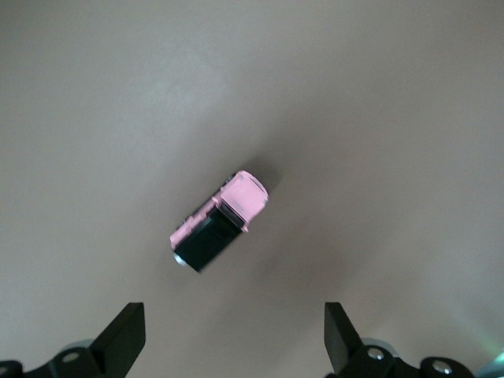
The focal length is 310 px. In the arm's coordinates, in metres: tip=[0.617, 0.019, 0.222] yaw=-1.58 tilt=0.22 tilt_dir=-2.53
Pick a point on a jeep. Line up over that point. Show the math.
Jeep: at (221, 221)
Where the gripper would land: (223, 203)
Gap right in the picture ≈ -0.003 m
Gap up in the picture ≈ -0.018 m
Picture right, in the arm's axes = (cos(yaw), sin(yaw)) = (cos(-1.58), sin(-1.58)) = (-0.009, -1.000)
Picture up, in the arm's axes = (-sin(yaw), cos(yaw)) = (1.000, -0.009)
Move = gap right * picture right + gap up * picture up = -0.003 * (-0.009, -1.000) + (-0.018) * (1.000, -0.009) = (-0.018, 0.003) m
Target = tip + move = (0.617, 0.019) + (-0.018, 0.003) = (0.599, 0.022) m
Length of the move = sqrt((-0.018)^2 + 0.003^2) = 0.018 m
Lined up before the move (within 0.02 m)? 0.018 < 0.02, so yes
